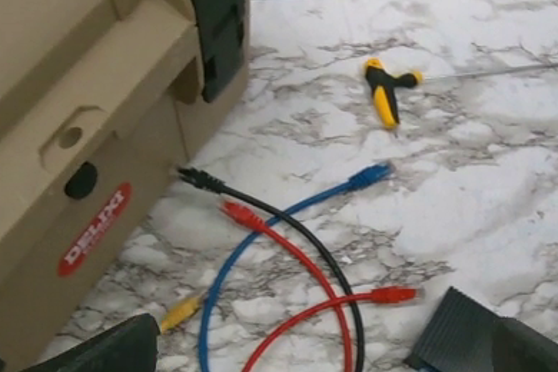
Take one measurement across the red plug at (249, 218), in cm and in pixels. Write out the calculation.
True size ≈ 3.8 cm
Opposite edges: (222, 205), (264, 226)
Size in pixels = √((264 − 222)² + (226 − 205)²) = 47 px
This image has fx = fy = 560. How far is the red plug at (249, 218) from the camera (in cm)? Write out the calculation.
Depth = focal length × true size / size in pixels = 560 × 3.8 / 47 = 45.3 cm
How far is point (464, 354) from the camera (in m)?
0.418
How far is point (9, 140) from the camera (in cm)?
26.7
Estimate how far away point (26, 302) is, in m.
0.343
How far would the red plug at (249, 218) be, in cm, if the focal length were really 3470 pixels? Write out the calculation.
Depth = focal length × true size / size in pixels = 3470 × 3.8 / 47 = 280.6 cm
